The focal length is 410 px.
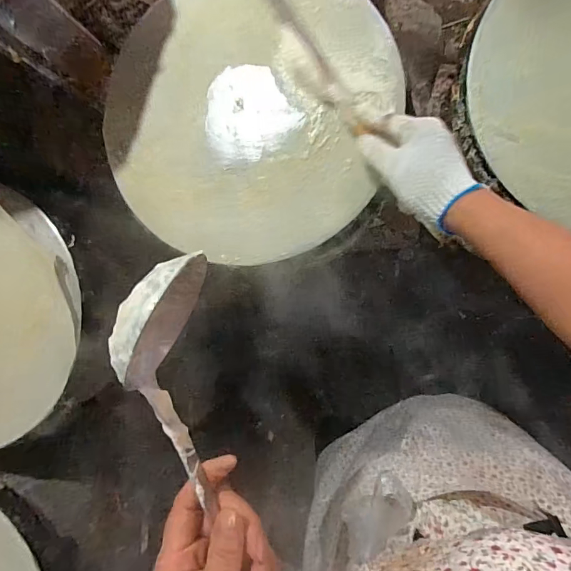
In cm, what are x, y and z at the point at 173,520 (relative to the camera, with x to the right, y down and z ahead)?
(-7.8, 16.3, 29.3)

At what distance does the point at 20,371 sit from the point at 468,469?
61.1 centimetres

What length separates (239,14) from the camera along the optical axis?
0.507 meters

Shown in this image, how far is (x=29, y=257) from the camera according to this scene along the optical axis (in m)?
0.560

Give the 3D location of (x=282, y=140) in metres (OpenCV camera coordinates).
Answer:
(-0.004, -0.178, 0.498)

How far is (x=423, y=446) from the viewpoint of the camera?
59.5 cm

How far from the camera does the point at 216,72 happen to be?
51.2 centimetres

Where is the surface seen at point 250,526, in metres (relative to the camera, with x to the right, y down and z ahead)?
(-0.025, 0.170, 0.298)

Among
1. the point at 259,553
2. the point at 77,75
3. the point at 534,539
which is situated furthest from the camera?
the point at 77,75

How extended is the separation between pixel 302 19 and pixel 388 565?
0.557m

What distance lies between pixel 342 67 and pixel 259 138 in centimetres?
13.1

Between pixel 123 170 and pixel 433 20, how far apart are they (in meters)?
1.031

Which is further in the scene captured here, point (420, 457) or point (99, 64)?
point (99, 64)

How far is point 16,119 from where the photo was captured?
29.71 inches

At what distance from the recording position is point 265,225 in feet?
1.641

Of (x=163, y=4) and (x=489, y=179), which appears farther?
(x=163, y=4)

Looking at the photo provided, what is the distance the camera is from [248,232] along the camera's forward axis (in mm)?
509

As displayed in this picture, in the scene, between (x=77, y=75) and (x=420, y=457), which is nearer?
(x=420, y=457)

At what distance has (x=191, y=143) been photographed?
0.515m

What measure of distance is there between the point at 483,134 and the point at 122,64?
0.459m

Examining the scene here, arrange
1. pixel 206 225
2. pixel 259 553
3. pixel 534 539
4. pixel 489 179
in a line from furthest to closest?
1. pixel 206 225
2. pixel 489 179
3. pixel 259 553
4. pixel 534 539

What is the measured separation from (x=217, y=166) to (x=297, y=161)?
10.0cm

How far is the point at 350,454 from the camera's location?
833mm
